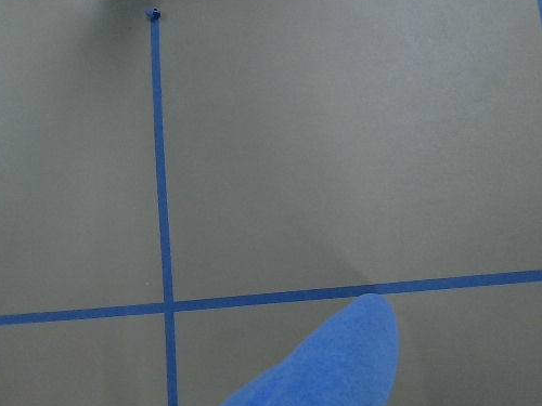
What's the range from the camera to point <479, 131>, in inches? 18.8 inches.
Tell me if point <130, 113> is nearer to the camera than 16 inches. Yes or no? No.
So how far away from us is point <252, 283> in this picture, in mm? 489 millimeters.
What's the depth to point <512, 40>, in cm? 48.9 centimeters.
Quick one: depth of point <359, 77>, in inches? 20.1 inches.
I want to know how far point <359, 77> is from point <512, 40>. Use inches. 5.9 inches.
